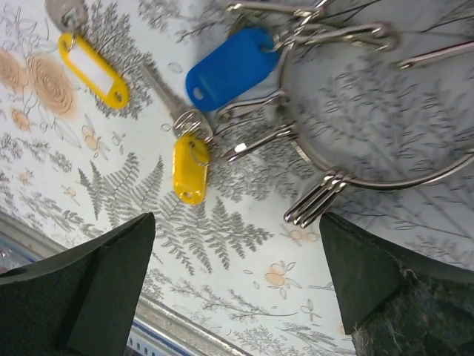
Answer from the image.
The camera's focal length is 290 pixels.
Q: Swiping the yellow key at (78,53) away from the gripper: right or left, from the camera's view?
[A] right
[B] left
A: B
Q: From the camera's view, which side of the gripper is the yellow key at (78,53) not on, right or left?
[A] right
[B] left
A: A
